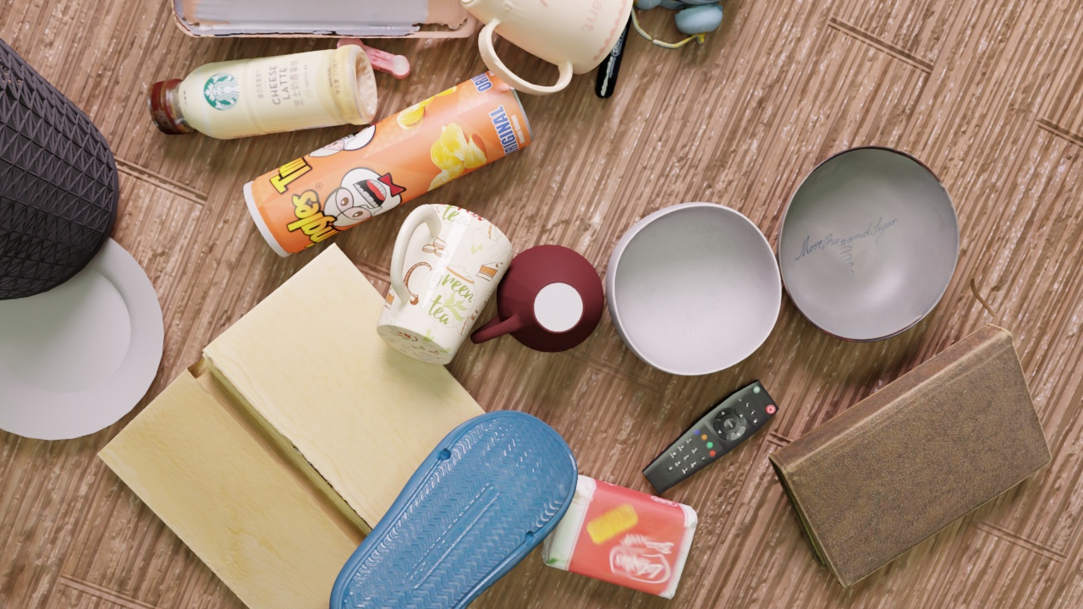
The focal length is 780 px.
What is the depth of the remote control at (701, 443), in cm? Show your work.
Opposite edges: (649, 481), (769, 394)
True size across the view ≈ 12.5 cm
Size in pixels = √((769 - 649)² + (481 - 394)²) = 148 px
Depth = focal length · true size / size in pixels = 780 · 12.5 / 148 = 65.9 cm
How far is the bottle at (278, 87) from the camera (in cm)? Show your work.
Opposite edges: (148, 109), (377, 84)
True size across the view ≈ 17.1 cm
Size in pixels = √((377 - 148)² + (109 - 84)²) = 230 px
Depth = focal length · true size / size in pixels = 780 · 17.1 / 230 = 58.0 cm
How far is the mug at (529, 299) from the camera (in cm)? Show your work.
Opposite edges: (471, 334), (591, 334)
True size across the view ≈ 9.2 cm
Size in pixels = 591 - 471 = 120 px
Depth = focal length · true size / size in pixels = 780 · 9.2 / 120 = 59.8 cm
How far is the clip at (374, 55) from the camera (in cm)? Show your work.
Opposite edges: (337, 43), (410, 71)
True size across the view ≈ 6.1 cm
Size in pixels = √((410 - 337)² + (71 - 43)²) = 78 px
Depth = focal length · true size / size in pixels = 780 · 6.1 / 78 = 61.0 cm
